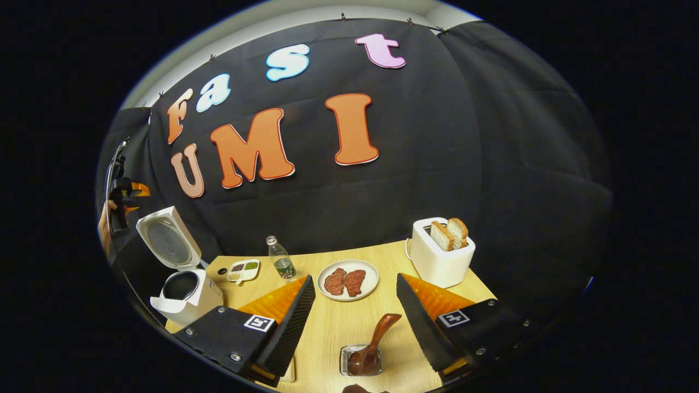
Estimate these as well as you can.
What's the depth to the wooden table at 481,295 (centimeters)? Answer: 30.2 cm.
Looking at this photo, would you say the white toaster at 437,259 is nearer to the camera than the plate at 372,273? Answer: Yes.
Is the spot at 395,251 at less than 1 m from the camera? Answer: Yes.
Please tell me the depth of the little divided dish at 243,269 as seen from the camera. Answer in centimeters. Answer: 59.6 cm.
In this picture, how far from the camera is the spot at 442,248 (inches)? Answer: 14.4 in.
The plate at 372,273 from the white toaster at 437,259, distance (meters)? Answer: 0.231 m.
